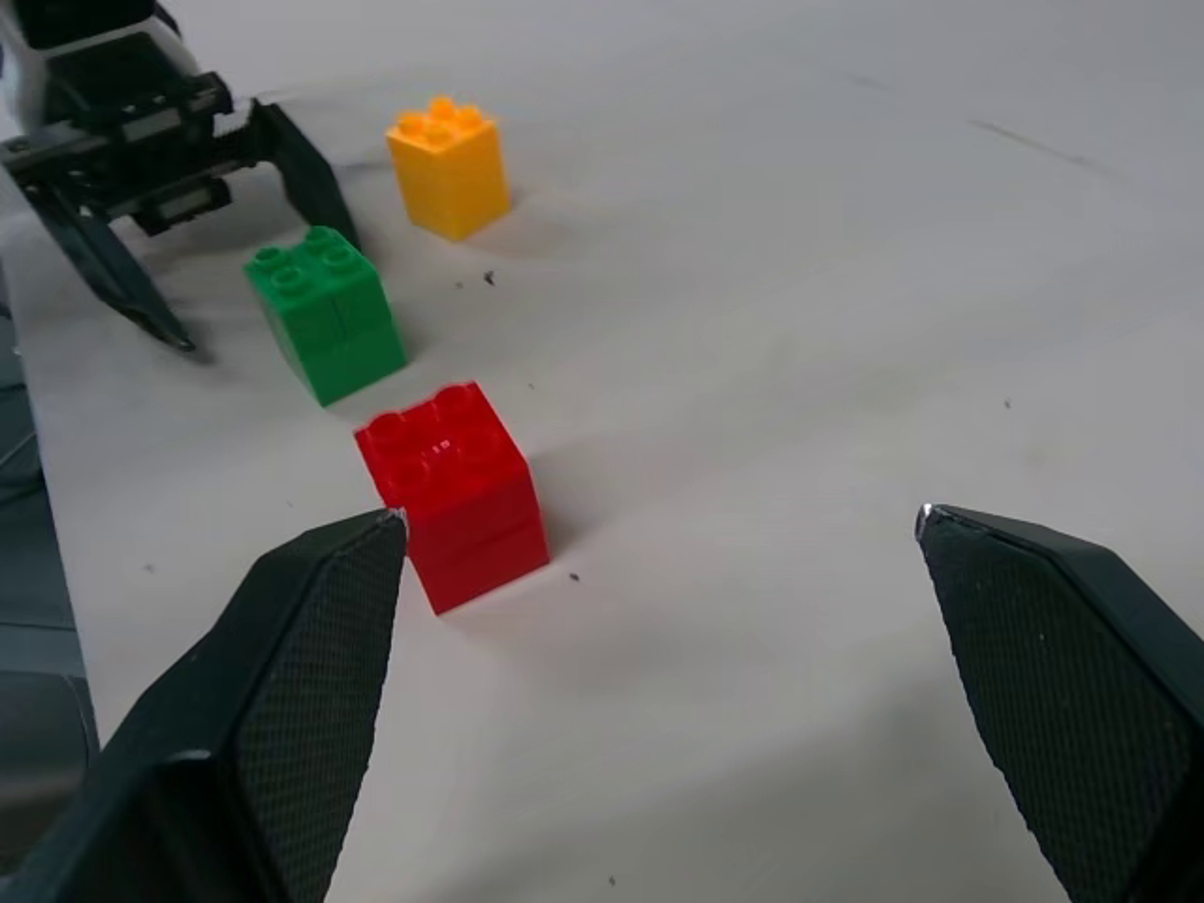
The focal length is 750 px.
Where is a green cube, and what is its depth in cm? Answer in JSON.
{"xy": [320, 290], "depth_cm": 20.8}
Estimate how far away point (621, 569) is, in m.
0.174
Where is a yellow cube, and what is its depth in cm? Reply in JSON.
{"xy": [444, 149], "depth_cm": 26.4}
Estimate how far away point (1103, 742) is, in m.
0.066
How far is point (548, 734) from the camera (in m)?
0.146
